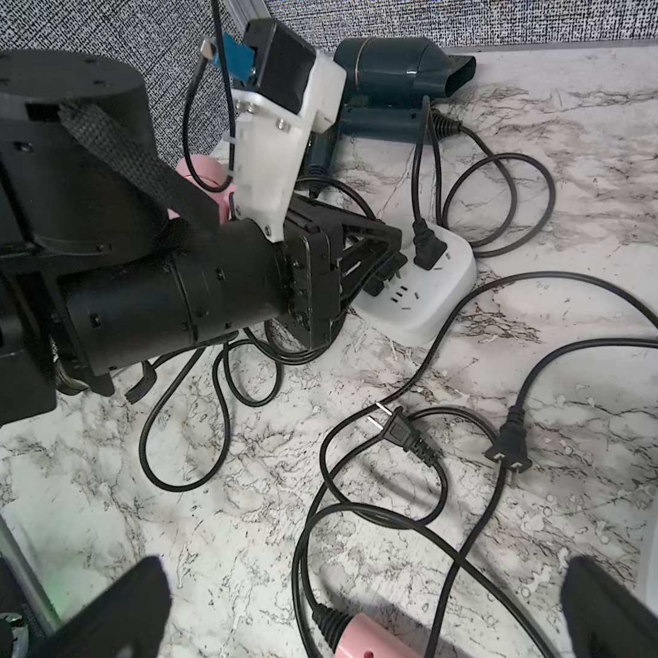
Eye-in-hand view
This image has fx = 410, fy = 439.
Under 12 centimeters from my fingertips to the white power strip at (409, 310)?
no
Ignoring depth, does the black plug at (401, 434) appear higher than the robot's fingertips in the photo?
yes
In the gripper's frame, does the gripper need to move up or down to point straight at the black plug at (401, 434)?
down
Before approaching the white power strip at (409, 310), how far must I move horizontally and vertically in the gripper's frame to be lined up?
3.2 centimeters right, 3.4 centimeters down
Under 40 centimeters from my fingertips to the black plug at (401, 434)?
yes
